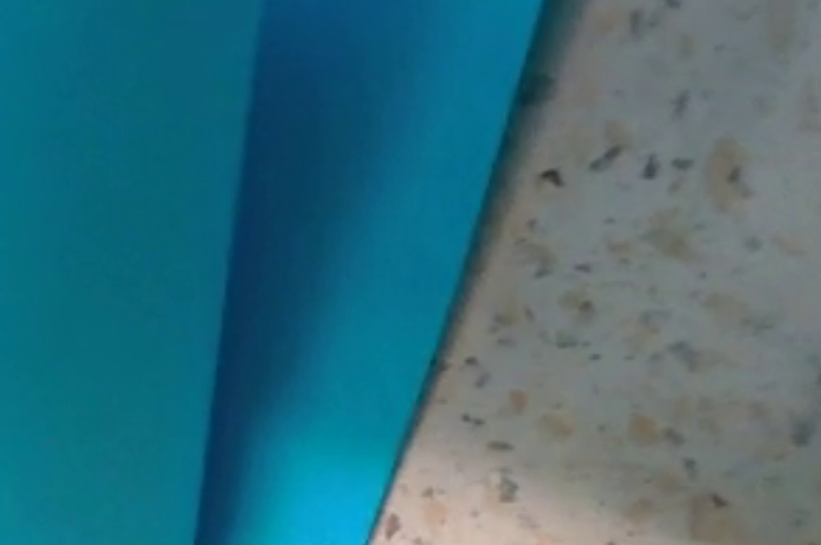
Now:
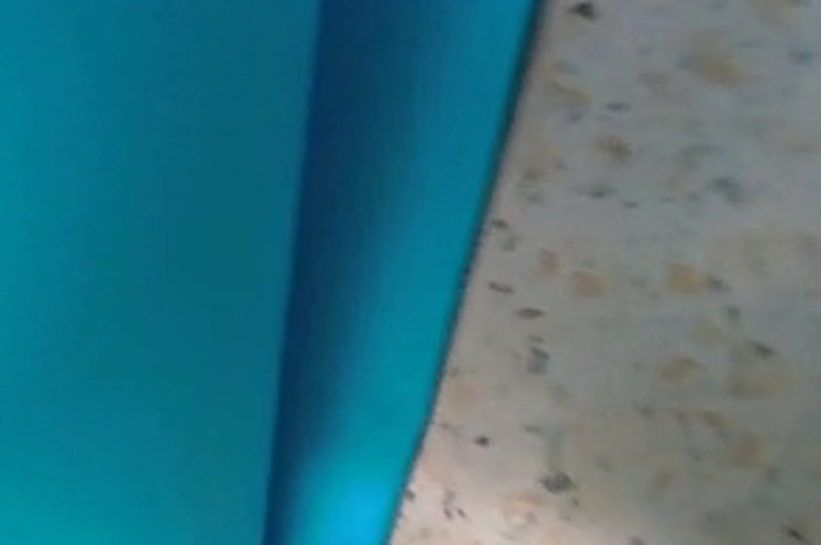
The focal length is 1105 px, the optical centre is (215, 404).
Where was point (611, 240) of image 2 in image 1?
[577, 387]
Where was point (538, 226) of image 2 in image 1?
[508, 366]
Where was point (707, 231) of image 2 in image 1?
[666, 389]
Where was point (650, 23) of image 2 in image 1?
[614, 196]
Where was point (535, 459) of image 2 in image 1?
out of view
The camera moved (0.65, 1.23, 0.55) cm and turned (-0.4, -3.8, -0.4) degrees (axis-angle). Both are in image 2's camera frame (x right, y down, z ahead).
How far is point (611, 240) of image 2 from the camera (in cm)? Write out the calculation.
Match in image 1: (577, 387)
Lens distortion: small
With the camera's turn undone = (577, 387) rotated by (0.4, 3.8, 0.4) degrees = (660, 382)
Parallax in y = 382 - 240 = 142 px
Pixels from centre = 382 - 404 = -22 px
Depth = (focal length * move down - pixels from centre * move ahead) / parallax = (1105 * 1.23 - (-22) * 0.55) / 142 = (1359.15 - (-12.1)) / 142 = 1371.25 / 142 = 9.7 cm
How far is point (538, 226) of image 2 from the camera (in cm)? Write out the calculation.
Match in image 1: (508, 366)
Lens distortion: small
With the camera's turn undone = (508, 366) rotated by (0.4, 3.8, 0.4) degrees = (588, 360)
Parallax in y = 360 - 226 = 134 px
Pixels from centre = 360 - 404 = -44 px
Depth = (focal length * move down - pixels from centre * move ahead) / parallax = (1105 * 1.23 - (-44) * 0.55) / 134 = (1359.15 - (-24.2)) / 134 = 1383.35 / 134 = 10.3 cm
